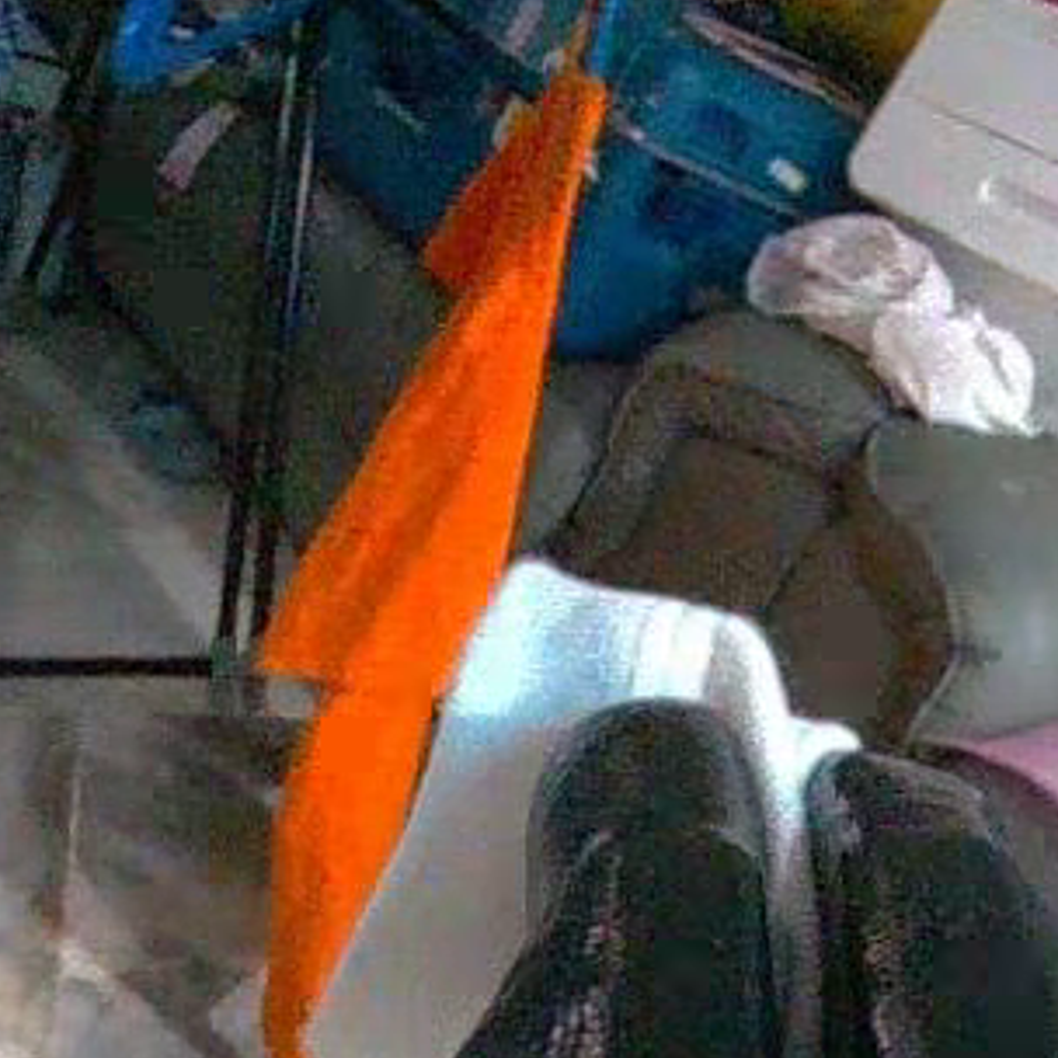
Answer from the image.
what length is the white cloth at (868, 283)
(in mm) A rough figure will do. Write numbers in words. two hundred twenty millimetres
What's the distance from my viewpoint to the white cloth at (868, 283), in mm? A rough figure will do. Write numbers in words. nine hundred seventy-two millimetres
